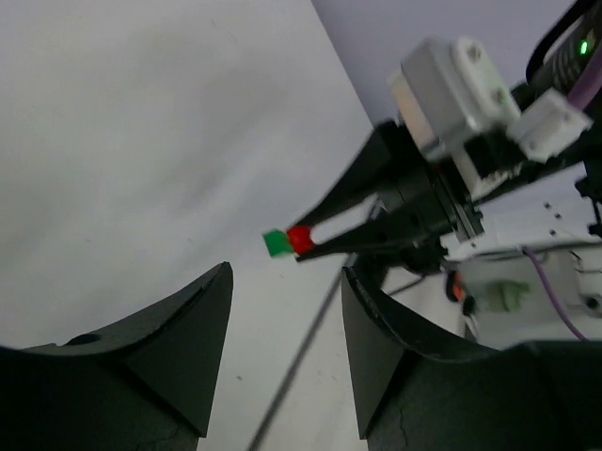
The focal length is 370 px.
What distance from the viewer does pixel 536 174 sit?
216 mm

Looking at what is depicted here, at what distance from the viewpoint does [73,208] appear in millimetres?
314

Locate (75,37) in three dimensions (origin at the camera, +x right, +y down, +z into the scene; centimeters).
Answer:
(-20.9, -17.8, 34.0)

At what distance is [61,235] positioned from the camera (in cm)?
30.3

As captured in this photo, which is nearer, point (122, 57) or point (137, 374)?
point (137, 374)

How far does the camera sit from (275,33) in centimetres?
58.0

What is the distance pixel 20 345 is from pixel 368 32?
2.380 ft

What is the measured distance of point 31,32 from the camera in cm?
31.2

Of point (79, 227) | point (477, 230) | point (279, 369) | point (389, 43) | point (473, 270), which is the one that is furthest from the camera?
point (473, 270)

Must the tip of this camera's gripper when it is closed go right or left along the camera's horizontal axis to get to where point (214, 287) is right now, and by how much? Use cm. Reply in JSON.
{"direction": "left", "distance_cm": 2.1}

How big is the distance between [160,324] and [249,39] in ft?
1.754

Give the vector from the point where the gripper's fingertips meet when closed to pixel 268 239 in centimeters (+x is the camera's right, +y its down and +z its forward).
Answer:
(-1.3, -1.1, 8.0)

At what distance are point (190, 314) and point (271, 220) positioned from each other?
1.335 feet

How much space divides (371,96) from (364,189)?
0.629 meters

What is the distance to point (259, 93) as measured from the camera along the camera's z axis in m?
0.525

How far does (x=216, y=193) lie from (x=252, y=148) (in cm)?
9.4

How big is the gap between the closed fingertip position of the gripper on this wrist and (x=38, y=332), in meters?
0.242

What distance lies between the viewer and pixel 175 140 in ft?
1.324

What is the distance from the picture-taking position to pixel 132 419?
65 mm

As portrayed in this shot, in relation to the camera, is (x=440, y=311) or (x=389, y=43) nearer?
(x=389, y=43)

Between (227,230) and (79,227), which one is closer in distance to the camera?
(79,227)

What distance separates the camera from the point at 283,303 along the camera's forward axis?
48.9cm

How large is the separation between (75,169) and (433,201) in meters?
0.298

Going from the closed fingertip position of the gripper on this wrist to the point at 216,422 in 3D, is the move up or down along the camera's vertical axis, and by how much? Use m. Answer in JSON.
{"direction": "down", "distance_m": 0.186}

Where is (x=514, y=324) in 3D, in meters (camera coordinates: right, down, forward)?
(0.694, 0.313, 1.176)

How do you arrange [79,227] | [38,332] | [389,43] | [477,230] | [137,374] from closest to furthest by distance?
[137,374] < [477,230] < [38,332] < [79,227] < [389,43]

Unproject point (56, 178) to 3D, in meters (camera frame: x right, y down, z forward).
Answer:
(-0.205, -0.041, 0.307)
